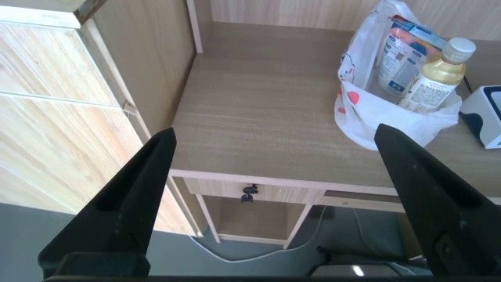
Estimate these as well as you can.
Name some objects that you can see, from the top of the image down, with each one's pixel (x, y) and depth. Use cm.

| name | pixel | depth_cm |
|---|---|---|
| clear plastic bottle | [438, 77] | 41.8 |
| wooden cabinet | [84, 84] | 35.8 |
| white plastic bag | [358, 113] | 47.2 |
| wooden cabinet | [261, 143] | 49.2 |

